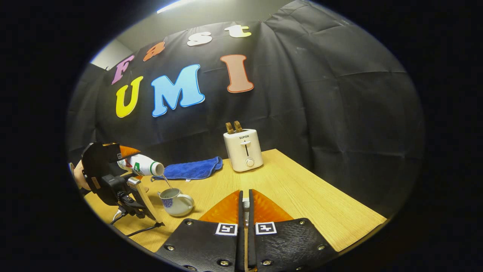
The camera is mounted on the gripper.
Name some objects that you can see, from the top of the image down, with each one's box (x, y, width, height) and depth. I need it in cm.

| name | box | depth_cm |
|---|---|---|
| blue letter M | [151, 64, 54, 53] | 59.9 |
| white toaster | [223, 129, 40, 43] | 43.8 |
| blue towel | [164, 156, 59, 23] | 47.2 |
| white ceramic mug | [157, 188, 37, 28] | 19.7 |

